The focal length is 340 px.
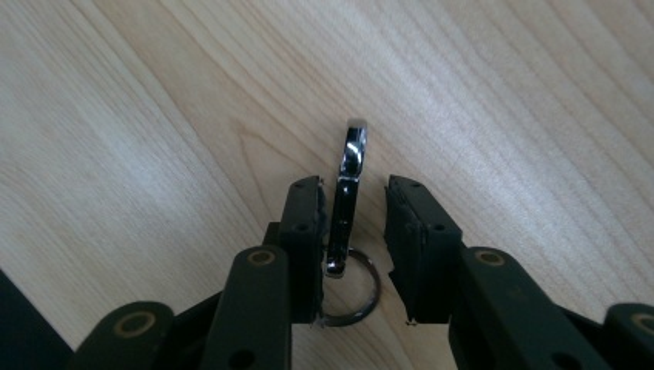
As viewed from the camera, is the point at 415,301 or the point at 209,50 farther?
the point at 209,50

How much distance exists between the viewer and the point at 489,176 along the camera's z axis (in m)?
0.110

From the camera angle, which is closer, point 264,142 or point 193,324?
point 193,324

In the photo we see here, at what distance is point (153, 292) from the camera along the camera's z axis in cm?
11.9

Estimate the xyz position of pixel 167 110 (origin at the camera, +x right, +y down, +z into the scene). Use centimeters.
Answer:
(-5.5, -2.6, 11.5)

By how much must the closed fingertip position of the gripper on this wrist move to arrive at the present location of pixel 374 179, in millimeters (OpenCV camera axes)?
(7, -8, 0)

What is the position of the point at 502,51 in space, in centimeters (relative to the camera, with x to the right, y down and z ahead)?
(5.7, -4.3, 10.8)

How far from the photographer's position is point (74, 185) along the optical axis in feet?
0.387

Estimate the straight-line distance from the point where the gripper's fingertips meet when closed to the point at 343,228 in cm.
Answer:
2.1

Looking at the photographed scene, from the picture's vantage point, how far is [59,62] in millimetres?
116

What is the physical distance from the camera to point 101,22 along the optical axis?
11.4 centimetres

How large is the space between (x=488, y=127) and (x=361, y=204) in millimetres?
49

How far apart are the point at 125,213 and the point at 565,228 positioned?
15.0 cm

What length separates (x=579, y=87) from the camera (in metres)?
0.107

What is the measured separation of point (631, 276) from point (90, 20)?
0.202m

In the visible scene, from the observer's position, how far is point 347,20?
0.110 metres

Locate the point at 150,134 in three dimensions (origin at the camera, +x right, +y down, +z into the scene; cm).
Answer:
(-6.1, -1.7, 11.6)

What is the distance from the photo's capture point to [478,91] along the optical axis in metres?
0.109

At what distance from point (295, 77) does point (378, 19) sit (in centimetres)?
3.3

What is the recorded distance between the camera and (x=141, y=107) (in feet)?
0.378

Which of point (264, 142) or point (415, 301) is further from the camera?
point (264, 142)

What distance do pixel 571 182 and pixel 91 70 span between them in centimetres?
16.6

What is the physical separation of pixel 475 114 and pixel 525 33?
3.0cm

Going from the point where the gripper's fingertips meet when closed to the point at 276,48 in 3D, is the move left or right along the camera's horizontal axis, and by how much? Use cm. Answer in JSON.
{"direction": "left", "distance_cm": 2.5}

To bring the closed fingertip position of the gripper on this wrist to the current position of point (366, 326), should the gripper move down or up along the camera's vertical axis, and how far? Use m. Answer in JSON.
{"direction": "down", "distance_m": 0.043}
